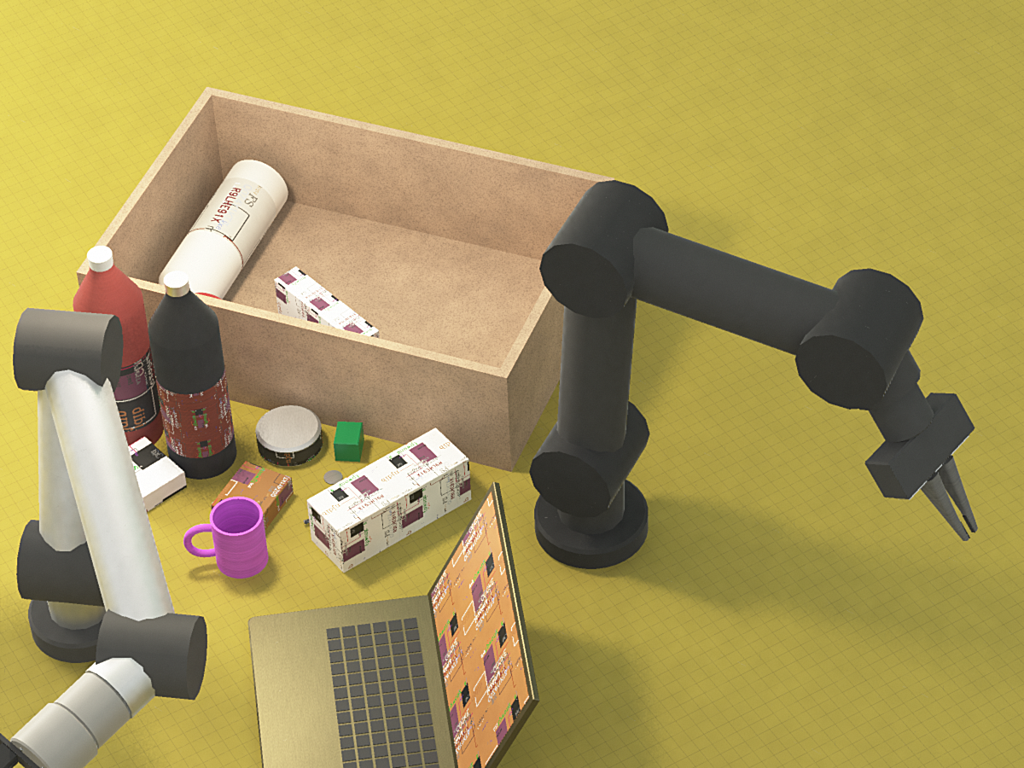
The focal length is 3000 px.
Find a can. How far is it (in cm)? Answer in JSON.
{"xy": [289, 436], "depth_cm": 386.8}
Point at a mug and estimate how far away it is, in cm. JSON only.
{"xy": [234, 538], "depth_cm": 369.1}
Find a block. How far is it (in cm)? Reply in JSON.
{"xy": [348, 441], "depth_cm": 385.9}
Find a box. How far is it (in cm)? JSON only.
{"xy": [389, 499], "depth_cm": 372.7}
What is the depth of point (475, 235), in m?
4.152
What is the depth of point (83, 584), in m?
3.572
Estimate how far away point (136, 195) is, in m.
4.007
